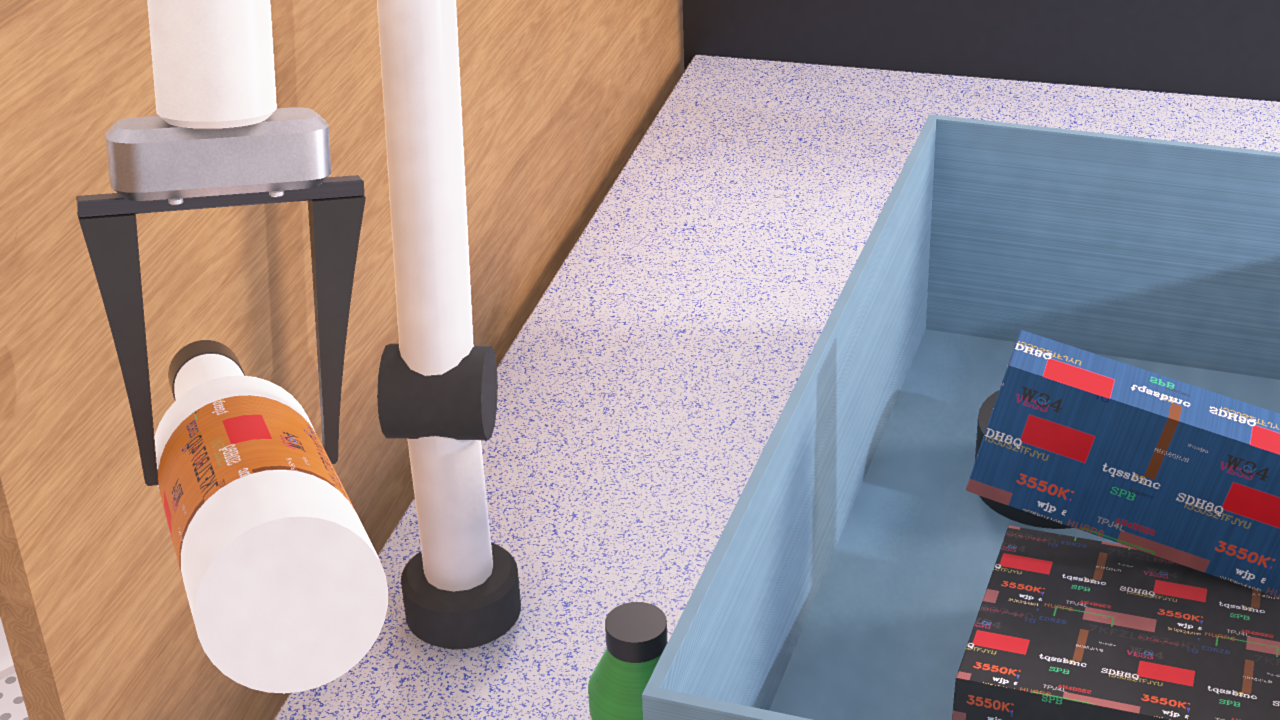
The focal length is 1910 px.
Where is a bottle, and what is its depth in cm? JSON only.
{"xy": [263, 529], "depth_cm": 58.4}
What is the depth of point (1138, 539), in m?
1.038
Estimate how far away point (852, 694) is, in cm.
106.4
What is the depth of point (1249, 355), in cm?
130.9
